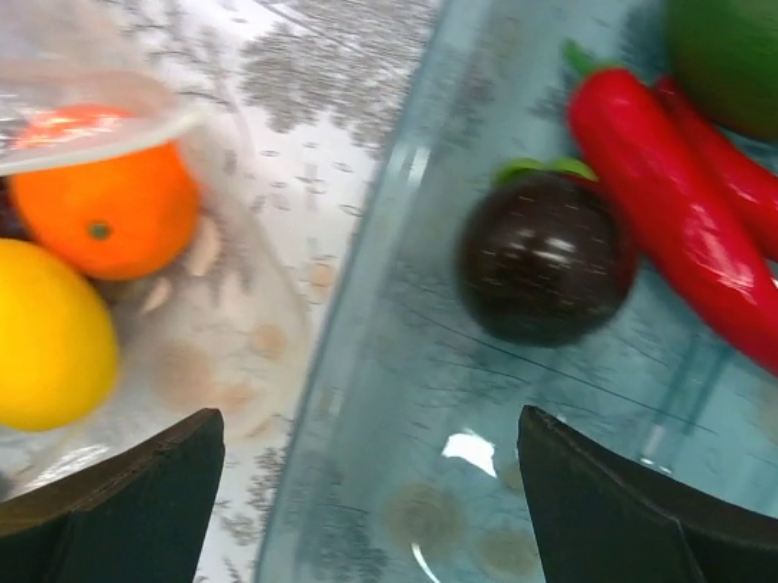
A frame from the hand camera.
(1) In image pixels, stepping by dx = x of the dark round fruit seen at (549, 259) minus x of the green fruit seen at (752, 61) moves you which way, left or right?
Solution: left
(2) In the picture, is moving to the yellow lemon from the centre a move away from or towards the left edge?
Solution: towards
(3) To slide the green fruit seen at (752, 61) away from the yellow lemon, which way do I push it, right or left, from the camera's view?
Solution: right
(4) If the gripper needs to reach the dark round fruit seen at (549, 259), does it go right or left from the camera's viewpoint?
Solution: right
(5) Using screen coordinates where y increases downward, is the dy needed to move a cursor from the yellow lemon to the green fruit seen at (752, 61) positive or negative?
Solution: negative
